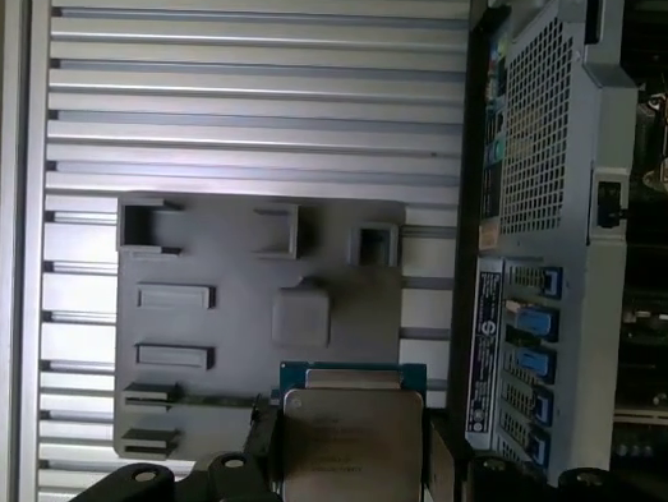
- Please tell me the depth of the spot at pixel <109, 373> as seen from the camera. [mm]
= 387
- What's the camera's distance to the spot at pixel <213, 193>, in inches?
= 15.2
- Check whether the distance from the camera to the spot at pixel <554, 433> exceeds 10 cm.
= yes
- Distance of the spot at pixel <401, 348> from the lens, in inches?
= 15.4
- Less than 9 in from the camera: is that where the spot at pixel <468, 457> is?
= yes
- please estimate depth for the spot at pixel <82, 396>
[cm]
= 38.7
